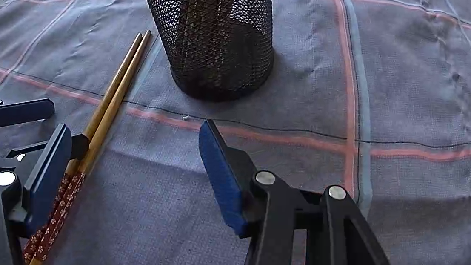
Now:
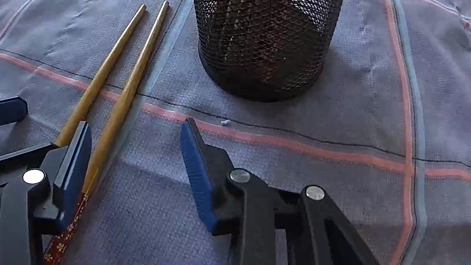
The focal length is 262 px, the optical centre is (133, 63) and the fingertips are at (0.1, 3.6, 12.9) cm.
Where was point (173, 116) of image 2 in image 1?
[148, 115]
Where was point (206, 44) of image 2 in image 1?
[170, 60]
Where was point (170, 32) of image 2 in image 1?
[151, 53]
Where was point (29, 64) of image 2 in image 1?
[42, 84]
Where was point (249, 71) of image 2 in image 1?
[202, 79]
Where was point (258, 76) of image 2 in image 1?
[209, 82]
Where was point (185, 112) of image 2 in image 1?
[156, 112]
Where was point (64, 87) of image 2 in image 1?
[70, 99]
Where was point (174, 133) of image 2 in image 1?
[148, 127]
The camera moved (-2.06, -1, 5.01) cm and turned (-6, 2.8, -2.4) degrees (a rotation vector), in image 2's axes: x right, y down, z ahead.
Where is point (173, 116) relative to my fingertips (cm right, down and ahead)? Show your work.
In image 1: (148, 115)
Lens distortion: small
With the camera's turn undone = (148, 115) rotated by (6, -2.8, 2.4) degrees = (133, 87)
Shift in x = 133 - 173 = -40 px
Pixels from centre = 133 - 133 = 0 px
Depth = (focal length · move right - pixels from centre · move ahead) / shift = (262 · (-2.06) - 0 · 5.01) / (-40) = (-539.72 - 0) / (-40) = -539.72 / (-40) = 13.5 cm
Right of the camera = (x - centre x) · depth / focal length = (173 - 133) · 13.5 / 262 = 2.1 cm
Down from the camera = (y - centre y) · depth / focal length = (116 - 63) · 13.5 / 262 = 2.7 cm
Offset = (right, down, depth) - fingertips = (2.1, 2.7, 13.5) - (0.1, 3.6, 12.9) = (2.0, -0.9, 0.6) cm
Between the fingers? maybe
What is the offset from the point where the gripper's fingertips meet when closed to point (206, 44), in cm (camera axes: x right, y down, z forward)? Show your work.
In image 1: (170, 60)
Lens distortion: small
With the camera's turn undone = (170, 60) rotated by (6, -2.8, 2.4) degrees = (158, 34)
Shift in x = 158 - 206 = -48 px
Pixels from centre = 158 - 133 = 25 px
Depth = (focal length · move right - pixels from centre · move ahead) / shift = (262 · (-2.06) - 25 · 5.01) / (-48) = (-539.72 - 125.25) / (-48) = -664.97 / (-48) = 13.9 cm
Right of the camera ≈ 4.0 cm
Down from the camera ≈ -1.1 cm
Offset = (right, down, depth) - fingertips = (4.0, -1.1, 13.9) - (0.1, 3.6, 12.9) = (3.9, -4.7, 1.0) cm
Between the fingers? no
